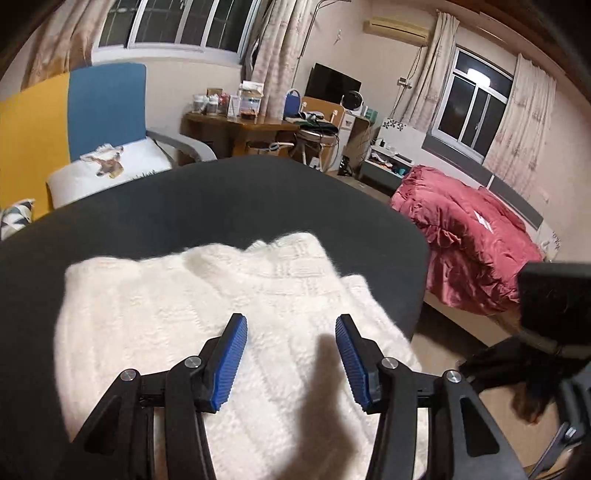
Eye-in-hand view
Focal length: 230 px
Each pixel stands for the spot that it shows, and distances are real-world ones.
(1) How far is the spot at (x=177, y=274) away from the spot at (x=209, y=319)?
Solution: 0.050 m.
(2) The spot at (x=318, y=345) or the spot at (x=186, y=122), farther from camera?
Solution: The spot at (x=186, y=122).
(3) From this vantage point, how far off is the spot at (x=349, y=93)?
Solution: 1.914 m.
